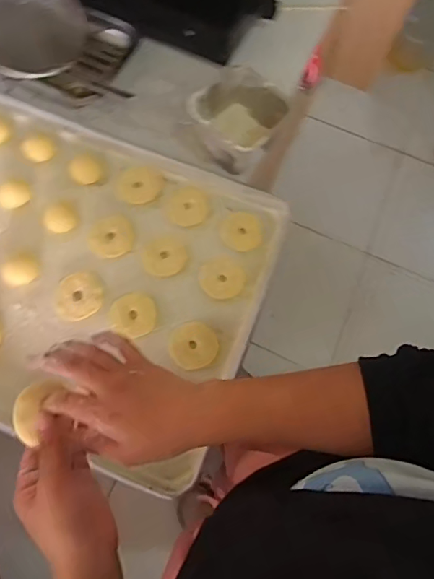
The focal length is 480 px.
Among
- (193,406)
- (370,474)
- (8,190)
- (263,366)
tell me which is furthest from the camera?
(263,366)

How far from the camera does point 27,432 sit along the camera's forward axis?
0.431 metres

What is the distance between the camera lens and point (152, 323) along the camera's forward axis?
625mm

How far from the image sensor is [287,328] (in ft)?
4.651

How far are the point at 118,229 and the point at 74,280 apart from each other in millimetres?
89

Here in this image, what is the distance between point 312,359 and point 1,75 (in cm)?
107.5

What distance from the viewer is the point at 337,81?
5.179 feet

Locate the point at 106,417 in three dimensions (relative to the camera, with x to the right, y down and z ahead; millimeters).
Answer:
(-88, 100, 398)

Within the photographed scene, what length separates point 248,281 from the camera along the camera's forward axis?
63.7cm

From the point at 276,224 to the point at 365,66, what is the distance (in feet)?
3.765

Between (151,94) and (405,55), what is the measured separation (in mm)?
1178

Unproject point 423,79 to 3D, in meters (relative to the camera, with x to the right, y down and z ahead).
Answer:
(0.692, -0.702, 1.517)

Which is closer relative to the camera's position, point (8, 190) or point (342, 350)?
point (8, 190)

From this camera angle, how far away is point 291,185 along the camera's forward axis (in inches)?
66.71

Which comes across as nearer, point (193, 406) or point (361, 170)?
point (193, 406)

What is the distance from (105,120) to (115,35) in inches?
6.69

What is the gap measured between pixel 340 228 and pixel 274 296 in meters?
0.467

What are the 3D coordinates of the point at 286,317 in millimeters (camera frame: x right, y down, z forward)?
(203, 76, 1417)

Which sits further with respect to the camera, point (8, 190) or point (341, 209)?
point (341, 209)

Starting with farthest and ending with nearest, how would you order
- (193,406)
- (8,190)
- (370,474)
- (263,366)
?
(263,366) > (8,190) > (193,406) > (370,474)

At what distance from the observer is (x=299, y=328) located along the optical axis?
1422 millimetres

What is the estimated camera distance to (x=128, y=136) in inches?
26.84

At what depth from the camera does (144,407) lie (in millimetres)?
404
